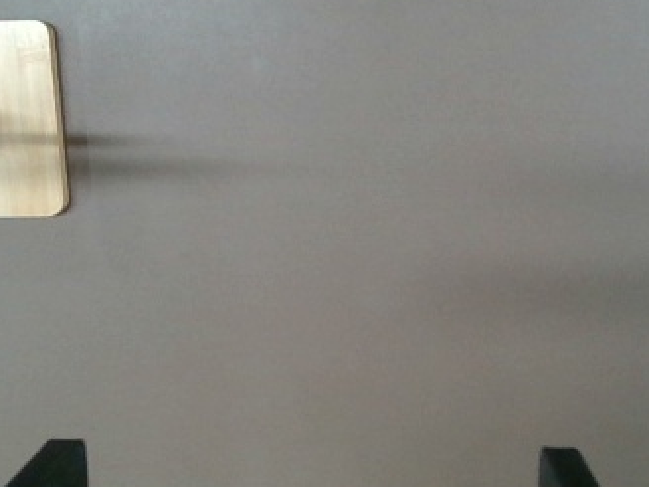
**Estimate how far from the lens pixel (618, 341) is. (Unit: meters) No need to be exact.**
0.66m

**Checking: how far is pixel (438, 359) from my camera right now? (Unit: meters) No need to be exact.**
0.67m

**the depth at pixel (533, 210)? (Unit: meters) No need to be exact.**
0.64m

